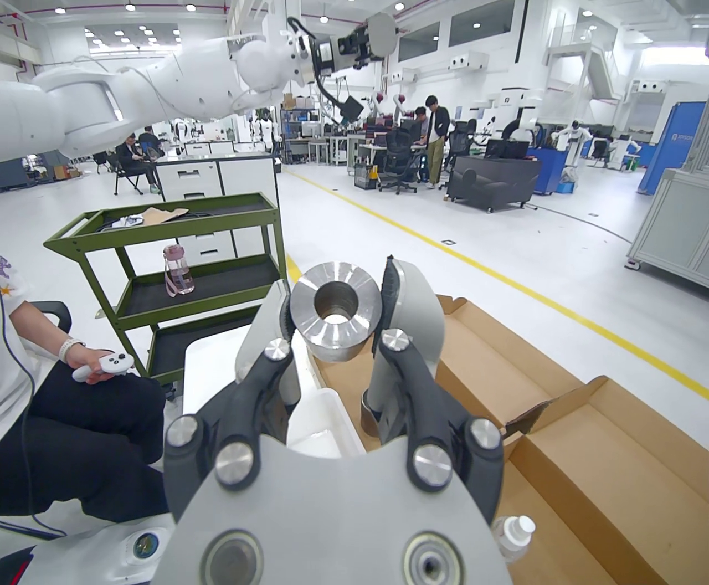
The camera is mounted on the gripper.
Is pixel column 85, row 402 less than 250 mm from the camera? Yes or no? no
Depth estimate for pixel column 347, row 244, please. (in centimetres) Close to 251.8 cm.
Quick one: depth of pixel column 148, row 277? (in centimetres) Looks like 114.9 cm.
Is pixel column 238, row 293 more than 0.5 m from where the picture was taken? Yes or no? yes
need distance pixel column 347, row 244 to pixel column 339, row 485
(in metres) They're about 2.493 m apart.
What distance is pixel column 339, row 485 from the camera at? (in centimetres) Approximately 5.4 cm.
